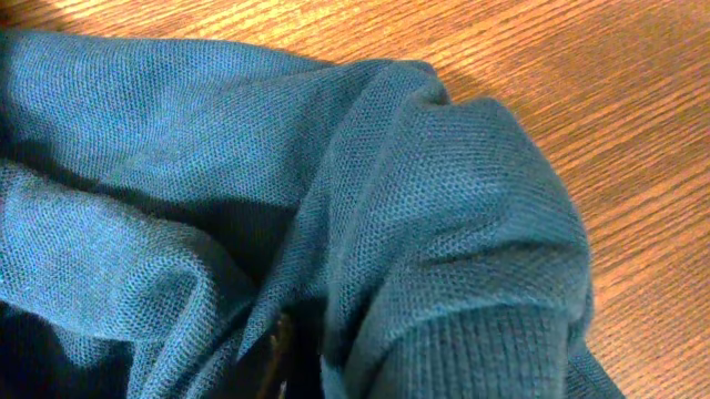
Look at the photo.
The gap between the jaw tips and the blue garment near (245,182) is about 5.1 cm.
